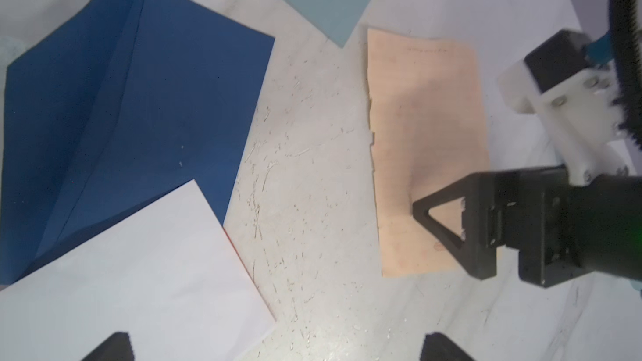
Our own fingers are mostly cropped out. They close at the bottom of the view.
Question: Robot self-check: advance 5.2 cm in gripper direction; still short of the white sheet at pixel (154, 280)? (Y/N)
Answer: Y

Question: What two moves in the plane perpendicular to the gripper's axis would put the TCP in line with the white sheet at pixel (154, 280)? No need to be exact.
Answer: left: 9 cm and down: 7 cm

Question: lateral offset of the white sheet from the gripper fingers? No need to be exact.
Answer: left: 9 cm

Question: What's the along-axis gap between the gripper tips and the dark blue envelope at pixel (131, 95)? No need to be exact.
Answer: around 16 cm

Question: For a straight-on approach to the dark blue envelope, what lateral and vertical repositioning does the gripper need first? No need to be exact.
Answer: left: 11 cm and up: 4 cm

